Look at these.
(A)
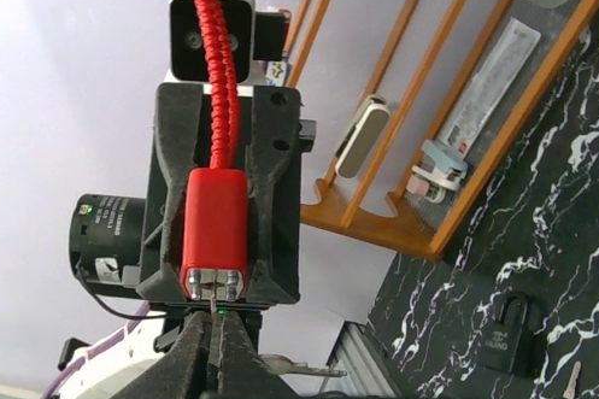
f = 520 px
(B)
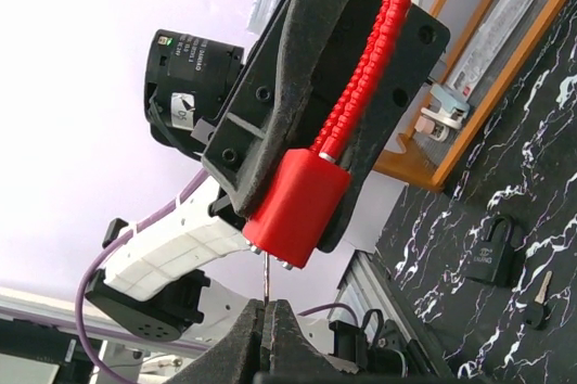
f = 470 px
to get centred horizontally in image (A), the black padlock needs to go left.
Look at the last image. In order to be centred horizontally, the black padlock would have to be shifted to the left.
